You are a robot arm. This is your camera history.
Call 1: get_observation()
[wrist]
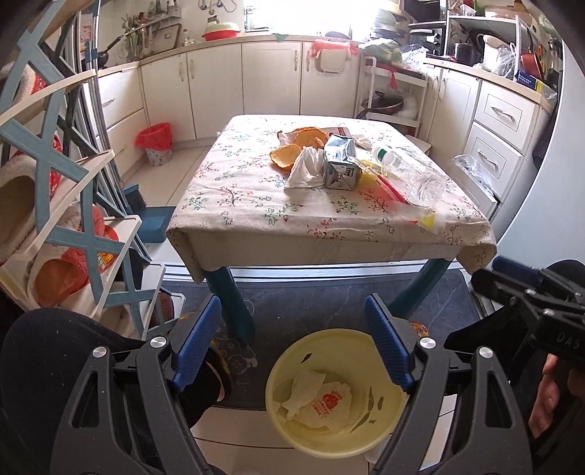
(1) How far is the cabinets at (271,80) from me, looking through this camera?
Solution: 116.3 centimeters
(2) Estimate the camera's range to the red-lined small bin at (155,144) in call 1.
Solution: 118.3 centimeters
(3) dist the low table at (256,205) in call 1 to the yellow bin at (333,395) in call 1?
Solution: 47.1 centimeters
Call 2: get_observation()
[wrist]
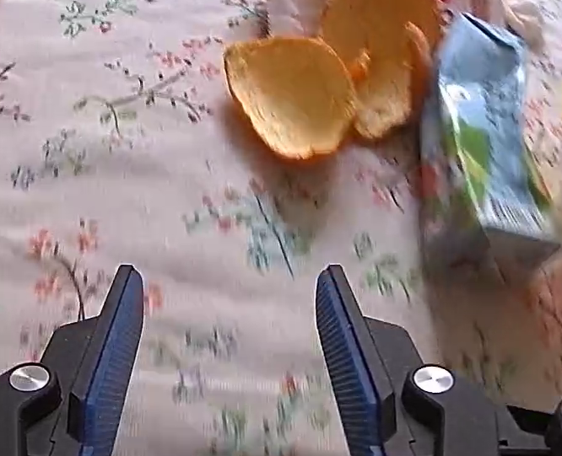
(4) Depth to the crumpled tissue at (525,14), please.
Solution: 30.9 centimeters
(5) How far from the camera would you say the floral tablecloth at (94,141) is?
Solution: 20.3 centimeters
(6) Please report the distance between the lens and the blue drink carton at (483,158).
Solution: 19.4 centimeters
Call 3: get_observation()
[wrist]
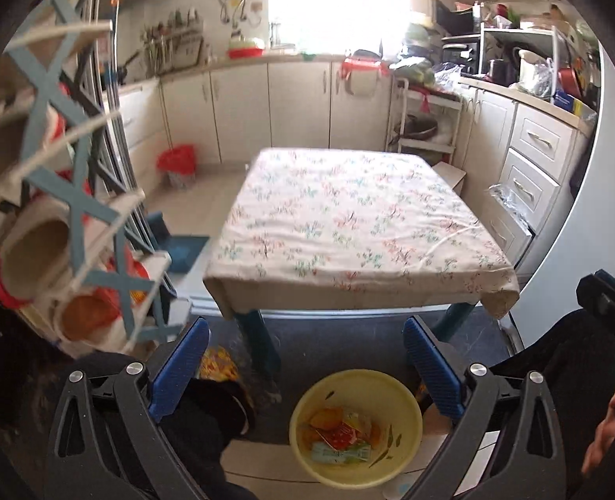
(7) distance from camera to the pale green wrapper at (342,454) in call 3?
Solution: 37.3 centimeters
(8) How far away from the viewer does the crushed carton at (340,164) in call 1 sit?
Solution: 29.1 centimeters
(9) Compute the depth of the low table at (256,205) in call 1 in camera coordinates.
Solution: 28.2 centimeters
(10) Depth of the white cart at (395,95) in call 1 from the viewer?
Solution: 105.3 centimeters
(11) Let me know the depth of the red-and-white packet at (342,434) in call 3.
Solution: 40.3 centimeters
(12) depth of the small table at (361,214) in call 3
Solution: 42.4 centimeters
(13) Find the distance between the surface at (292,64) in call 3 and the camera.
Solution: 109.7 centimeters
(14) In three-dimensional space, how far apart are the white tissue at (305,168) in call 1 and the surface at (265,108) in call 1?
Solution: 126.0 centimeters
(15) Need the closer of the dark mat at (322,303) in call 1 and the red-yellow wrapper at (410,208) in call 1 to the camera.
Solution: The red-yellow wrapper
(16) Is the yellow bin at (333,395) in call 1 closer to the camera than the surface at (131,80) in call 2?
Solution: No
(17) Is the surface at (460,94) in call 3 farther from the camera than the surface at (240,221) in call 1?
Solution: Yes
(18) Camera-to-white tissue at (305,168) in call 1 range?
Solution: 30.9 centimeters
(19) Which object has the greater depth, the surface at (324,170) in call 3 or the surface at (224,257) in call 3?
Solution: The surface at (324,170) in call 3
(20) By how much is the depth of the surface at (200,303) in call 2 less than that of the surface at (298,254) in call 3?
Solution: 16.0 centimeters
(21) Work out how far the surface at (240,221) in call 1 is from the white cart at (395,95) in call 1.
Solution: 134.5 centimeters
